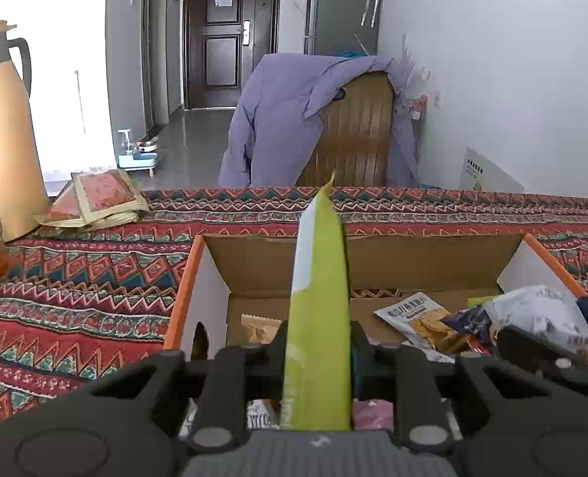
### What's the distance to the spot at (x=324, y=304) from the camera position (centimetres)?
I'd estimate 11.5 cm.

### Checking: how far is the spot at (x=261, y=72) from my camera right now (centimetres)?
Roughly 101.9 cm from the viewpoint.

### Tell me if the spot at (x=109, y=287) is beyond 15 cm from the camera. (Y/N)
Y.

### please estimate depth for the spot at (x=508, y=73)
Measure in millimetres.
1083 mm or so.

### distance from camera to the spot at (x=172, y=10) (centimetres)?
338.8 cm or so.

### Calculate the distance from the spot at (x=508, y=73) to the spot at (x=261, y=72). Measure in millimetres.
About 878 mm apart.

